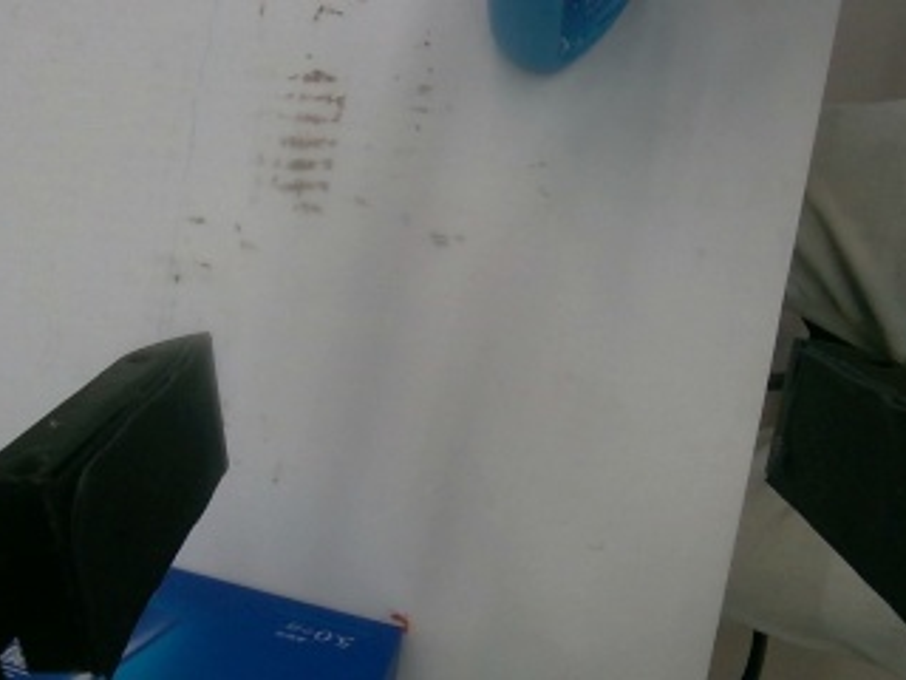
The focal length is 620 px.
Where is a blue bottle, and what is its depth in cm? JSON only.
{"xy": [545, 29], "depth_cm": 25.3}
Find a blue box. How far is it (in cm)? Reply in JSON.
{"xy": [222, 630], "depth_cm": 27.0}
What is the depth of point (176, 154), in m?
0.32
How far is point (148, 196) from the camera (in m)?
0.32
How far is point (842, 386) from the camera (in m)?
0.08
